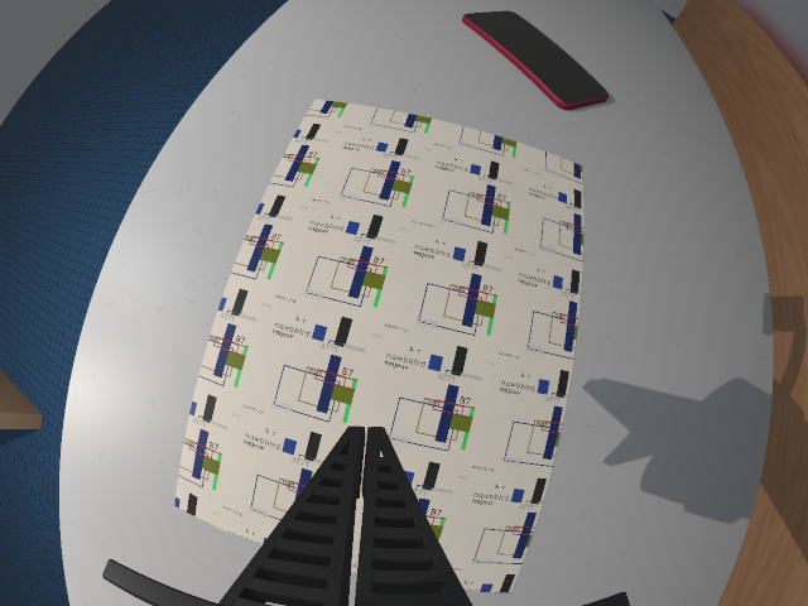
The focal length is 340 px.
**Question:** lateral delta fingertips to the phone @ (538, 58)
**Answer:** Around 13.8cm to the right.

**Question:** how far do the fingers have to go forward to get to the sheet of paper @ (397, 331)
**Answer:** That'd be 8.4cm.

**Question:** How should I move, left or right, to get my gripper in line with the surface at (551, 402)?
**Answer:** Hmm, right.

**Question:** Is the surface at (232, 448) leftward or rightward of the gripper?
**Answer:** My answer: left.

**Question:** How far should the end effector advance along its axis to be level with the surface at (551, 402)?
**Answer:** 5.9cm.

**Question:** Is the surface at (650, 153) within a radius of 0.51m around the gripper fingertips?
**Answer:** yes

